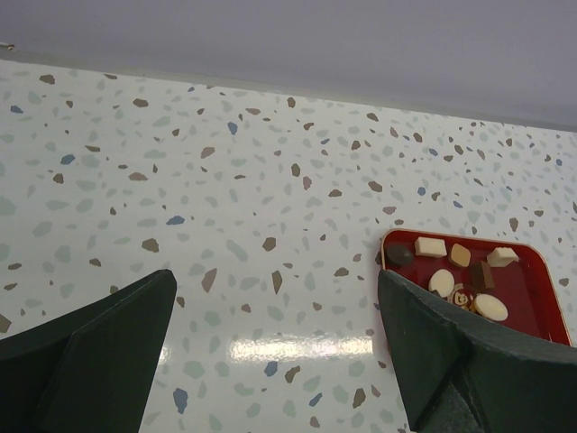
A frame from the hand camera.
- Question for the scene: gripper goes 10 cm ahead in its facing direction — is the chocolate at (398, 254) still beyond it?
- Yes
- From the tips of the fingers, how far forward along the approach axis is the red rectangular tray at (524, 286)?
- 15.9 cm
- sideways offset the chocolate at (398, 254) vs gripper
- 13.3 cm to the right
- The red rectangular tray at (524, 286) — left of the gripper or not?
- No
